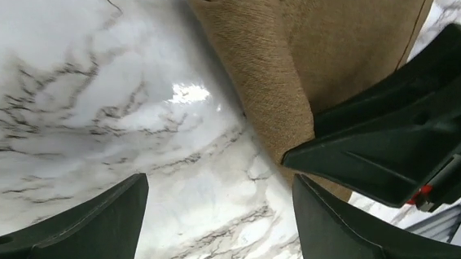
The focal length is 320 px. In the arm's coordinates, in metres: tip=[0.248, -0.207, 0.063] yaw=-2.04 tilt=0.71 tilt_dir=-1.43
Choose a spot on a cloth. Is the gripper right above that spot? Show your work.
Cloth: pixel (307, 21)
Spot straight below the gripper: (172, 140)
Offset right in the picture ≈ 0.096 m
Offset up in the picture ≈ 0.059 m
Picture right, in the arm's axes = (cos(yaw), sin(yaw)) = (cos(-2.04), sin(-2.04)) = (-0.452, -0.892)
Picture up, in the arm's axes = (-sin(yaw), cos(yaw)) = (0.892, -0.452)
Move = offset right × picture right + offset up × picture up = 0.096 × (-0.452, -0.892) + 0.059 × (0.892, -0.452) = (0.009, -0.112) m
Target = tip + move = (0.248, -0.207) + (0.009, -0.112) = (0.257, -0.319) m
Distance to move = √(0.009² + (-0.112)²) = 0.112 m
Lined up (within 0.02 m)? 0.112 ≥ 0.02, so no
